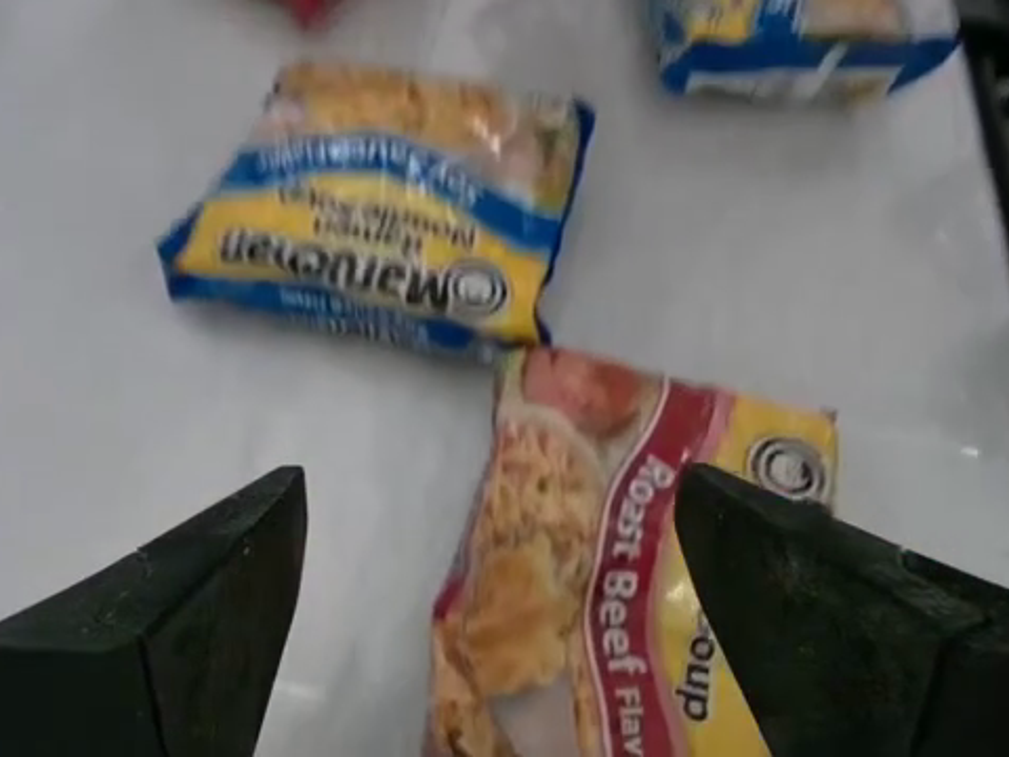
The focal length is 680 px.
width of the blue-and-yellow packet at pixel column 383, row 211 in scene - 118 mm
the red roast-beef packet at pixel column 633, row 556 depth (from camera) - 177 mm
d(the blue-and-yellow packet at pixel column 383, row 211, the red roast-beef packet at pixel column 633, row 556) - 133 mm
